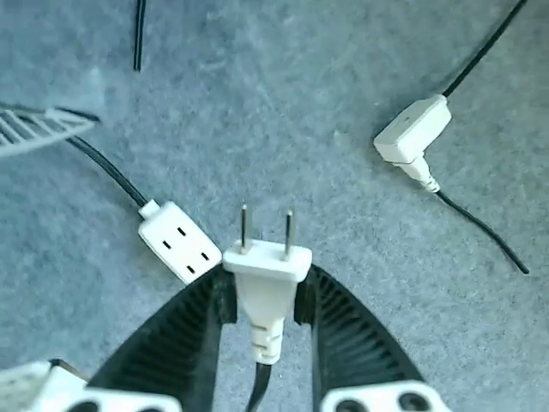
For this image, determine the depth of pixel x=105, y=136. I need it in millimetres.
It's 229mm away.

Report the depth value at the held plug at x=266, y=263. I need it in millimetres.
118mm or so.

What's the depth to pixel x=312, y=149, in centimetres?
26.5cm.

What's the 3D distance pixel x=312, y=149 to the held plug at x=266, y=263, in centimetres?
My estimate is 16.0cm.

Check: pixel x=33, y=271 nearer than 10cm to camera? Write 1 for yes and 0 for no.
0

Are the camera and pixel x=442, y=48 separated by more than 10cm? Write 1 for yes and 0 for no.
1

